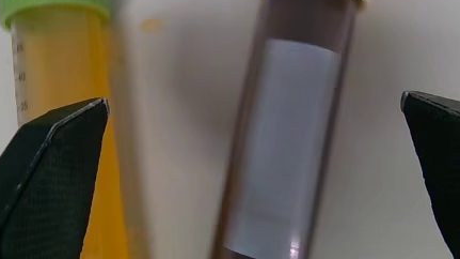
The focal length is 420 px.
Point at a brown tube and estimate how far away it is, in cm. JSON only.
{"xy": [289, 102], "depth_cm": 11.9}
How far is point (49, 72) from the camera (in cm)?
13.4
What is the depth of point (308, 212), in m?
0.117
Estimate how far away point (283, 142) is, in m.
0.118
